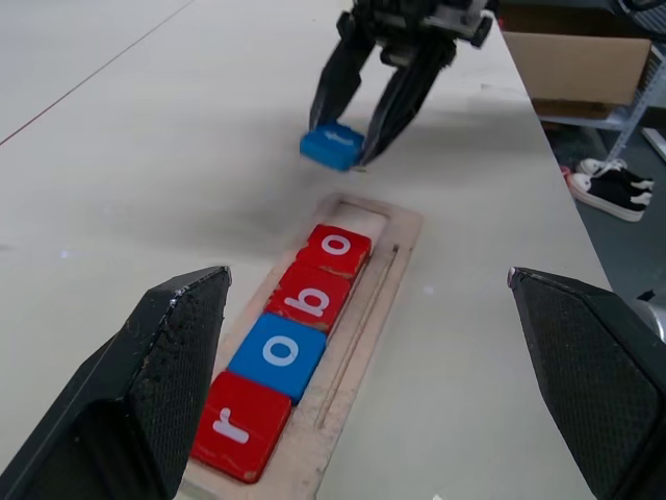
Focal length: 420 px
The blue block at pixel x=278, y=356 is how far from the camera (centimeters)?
16.0 cm
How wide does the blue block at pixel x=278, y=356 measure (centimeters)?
3.1 cm
